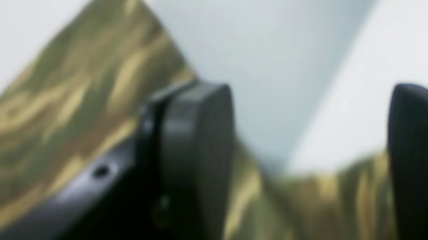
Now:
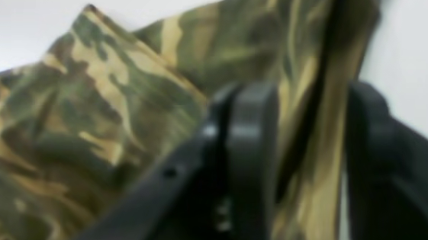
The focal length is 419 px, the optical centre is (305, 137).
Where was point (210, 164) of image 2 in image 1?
on the gripper
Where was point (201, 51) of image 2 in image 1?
out of view
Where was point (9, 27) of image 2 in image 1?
out of view
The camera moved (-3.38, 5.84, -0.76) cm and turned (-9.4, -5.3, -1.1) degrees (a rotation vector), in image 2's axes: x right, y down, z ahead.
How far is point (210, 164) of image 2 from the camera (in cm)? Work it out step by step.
Same point in image 1: it moves with the camera, so can't triangulate
Depth by eye: about 9.0 cm
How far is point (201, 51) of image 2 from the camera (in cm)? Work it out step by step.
Same point in image 1: out of view, so can't triangulate
Depth by eye: about 21.4 cm
